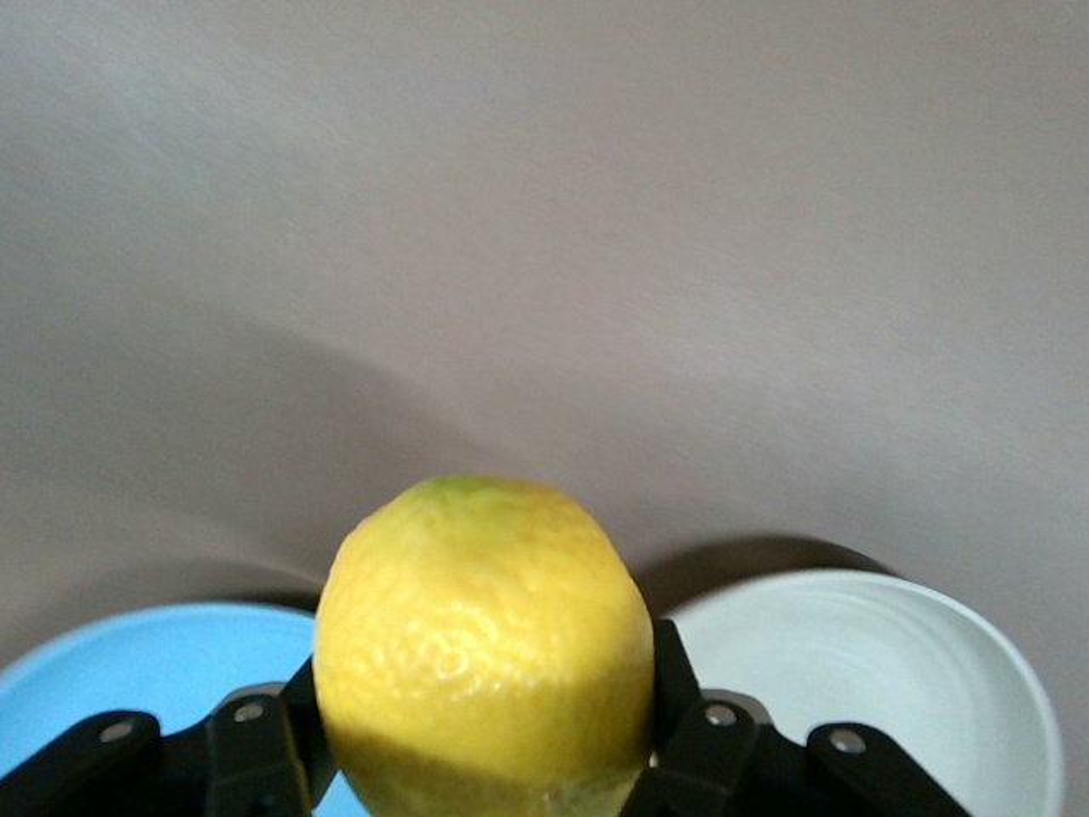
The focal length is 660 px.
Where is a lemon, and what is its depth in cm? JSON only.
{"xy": [485, 642], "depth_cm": 9.9}
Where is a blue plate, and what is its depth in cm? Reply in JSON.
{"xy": [167, 662], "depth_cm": 22.5}
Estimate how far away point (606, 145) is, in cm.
21.2
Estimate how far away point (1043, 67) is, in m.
0.220
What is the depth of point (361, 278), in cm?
21.4
